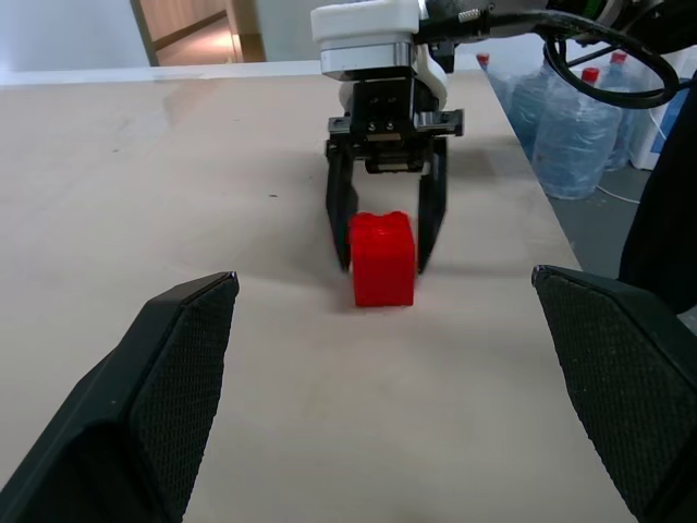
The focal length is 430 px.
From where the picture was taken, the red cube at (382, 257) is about 8.3 inches away.
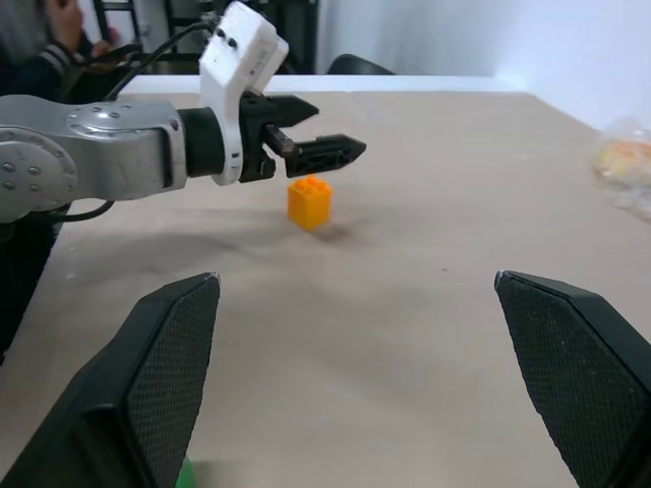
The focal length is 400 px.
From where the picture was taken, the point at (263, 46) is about 9.9 inches away.
